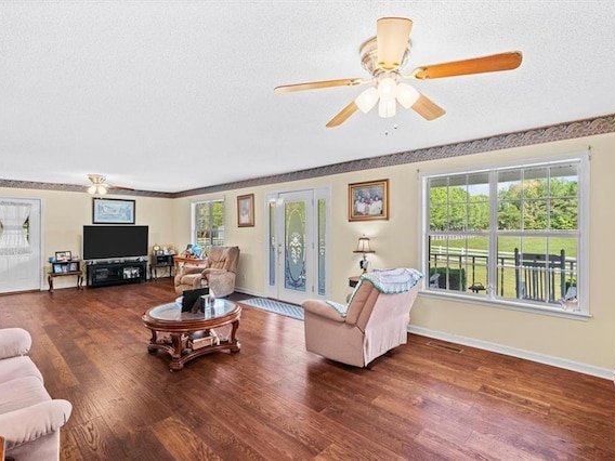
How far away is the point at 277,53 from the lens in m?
1.86

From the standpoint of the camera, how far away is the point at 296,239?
5.78 metres

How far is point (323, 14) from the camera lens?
1520 millimetres

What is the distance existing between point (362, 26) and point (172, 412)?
2811mm

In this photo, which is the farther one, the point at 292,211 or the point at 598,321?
the point at 292,211

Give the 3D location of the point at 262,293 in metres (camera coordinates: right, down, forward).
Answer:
(-0.90, 1.27, 6.37)

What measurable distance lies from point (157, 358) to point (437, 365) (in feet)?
9.46

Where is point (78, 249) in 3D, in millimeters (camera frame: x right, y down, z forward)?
(-5353, 444, 7468)

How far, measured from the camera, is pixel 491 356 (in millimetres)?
3389

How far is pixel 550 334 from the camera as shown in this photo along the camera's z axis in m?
3.20

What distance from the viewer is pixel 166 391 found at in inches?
106

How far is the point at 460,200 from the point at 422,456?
2883 millimetres

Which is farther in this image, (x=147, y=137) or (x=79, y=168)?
(x=79, y=168)

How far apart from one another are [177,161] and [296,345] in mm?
3180

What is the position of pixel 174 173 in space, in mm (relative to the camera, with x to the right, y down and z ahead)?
(-2394, -1026, 5763)

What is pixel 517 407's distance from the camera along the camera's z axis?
2430 mm

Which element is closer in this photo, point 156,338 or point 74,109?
point 74,109

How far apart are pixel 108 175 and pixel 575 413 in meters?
7.12

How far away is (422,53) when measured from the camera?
187 centimetres

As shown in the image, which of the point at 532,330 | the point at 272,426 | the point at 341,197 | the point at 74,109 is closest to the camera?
the point at 272,426

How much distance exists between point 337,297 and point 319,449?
3173 mm

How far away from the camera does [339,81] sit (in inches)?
66.4

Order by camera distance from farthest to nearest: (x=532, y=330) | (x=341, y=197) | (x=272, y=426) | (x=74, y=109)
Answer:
(x=341, y=197)
(x=532, y=330)
(x=74, y=109)
(x=272, y=426)
